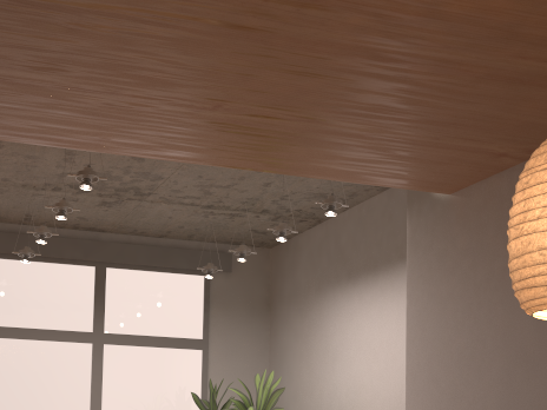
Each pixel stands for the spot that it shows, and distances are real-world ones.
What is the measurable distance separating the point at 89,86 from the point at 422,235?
92.2 inches

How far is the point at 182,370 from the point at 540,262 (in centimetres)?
718

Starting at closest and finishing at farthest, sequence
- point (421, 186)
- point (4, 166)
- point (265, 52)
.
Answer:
point (265, 52), point (421, 186), point (4, 166)

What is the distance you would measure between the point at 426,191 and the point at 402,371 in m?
2.15

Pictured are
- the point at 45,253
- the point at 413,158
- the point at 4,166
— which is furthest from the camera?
the point at 45,253

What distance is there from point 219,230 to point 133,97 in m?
5.07

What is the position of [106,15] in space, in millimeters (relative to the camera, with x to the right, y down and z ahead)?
(-532, -593, 3420)

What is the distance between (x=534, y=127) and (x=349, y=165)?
0.93 meters

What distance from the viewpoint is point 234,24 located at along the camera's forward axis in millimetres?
3474

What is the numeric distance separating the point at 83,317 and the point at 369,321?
2.73 meters

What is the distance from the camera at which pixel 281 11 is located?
3376 millimetres

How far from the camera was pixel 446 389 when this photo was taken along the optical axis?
208 inches

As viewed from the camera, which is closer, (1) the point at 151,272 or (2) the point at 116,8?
(2) the point at 116,8

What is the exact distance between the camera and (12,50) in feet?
12.1

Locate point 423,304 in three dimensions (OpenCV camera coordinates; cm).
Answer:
(81, 54, 561)

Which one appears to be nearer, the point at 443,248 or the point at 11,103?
the point at 11,103

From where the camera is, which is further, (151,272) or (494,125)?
(151,272)

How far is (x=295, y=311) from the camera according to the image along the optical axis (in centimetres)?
917

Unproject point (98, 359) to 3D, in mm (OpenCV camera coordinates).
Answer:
(-1544, 1357, 9042)

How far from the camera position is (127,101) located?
4.20m

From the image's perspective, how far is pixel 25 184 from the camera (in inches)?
306

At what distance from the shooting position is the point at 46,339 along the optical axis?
8.91m

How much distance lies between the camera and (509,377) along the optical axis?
4.78m
